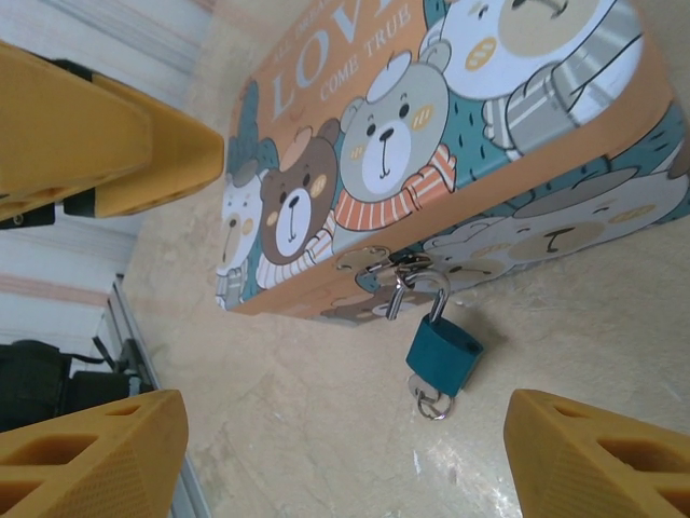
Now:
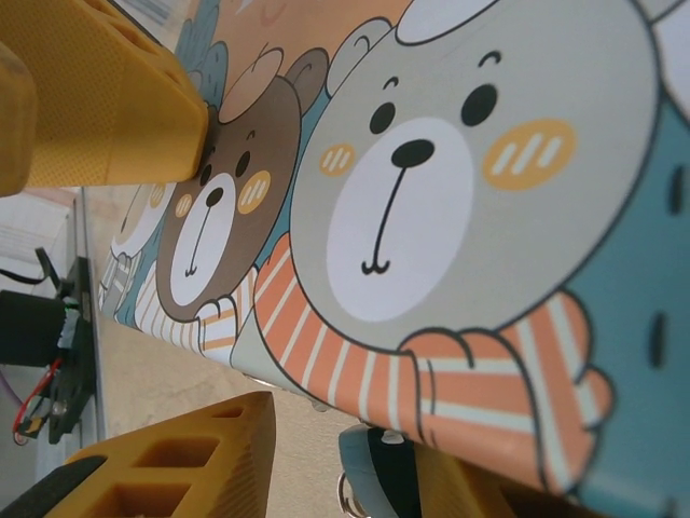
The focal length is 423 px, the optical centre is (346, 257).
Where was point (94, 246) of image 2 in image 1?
[138, 329]
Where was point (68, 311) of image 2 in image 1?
[131, 379]
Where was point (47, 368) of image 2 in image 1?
hidden
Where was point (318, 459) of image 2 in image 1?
[376, 373]
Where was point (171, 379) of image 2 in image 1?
[248, 386]
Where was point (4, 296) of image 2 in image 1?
[83, 375]
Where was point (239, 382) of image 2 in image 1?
[306, 358]
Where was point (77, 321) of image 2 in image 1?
[139, 385]
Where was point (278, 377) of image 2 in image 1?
[358, 235]
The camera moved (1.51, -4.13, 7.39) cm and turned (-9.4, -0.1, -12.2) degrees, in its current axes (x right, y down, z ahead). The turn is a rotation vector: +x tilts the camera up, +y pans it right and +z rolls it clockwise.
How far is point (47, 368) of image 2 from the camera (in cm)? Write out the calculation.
In image 1: hidden, so can't triangulate
Estimated depth ≈ 37.6 cm
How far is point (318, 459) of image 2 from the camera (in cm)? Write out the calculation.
In image 1: (376, 373)
Lens distortion: small
Without the rotation = (376, 373) rotated by (9.4, 0.1, 12.2) degrees = (359, 305)
Disparity in y = 305 - 459 = -154 px
Pixels from centre = 305 - 257 = 48 px
Depth = (focal length * move down - pixels from centre * move ahead) / disparity = (423 * (-4.13) - 48 * 7.39) / (-154) = (-1746.99 - 354.72) / (-154) = -2101.71 / (-154) = 13.6 cm
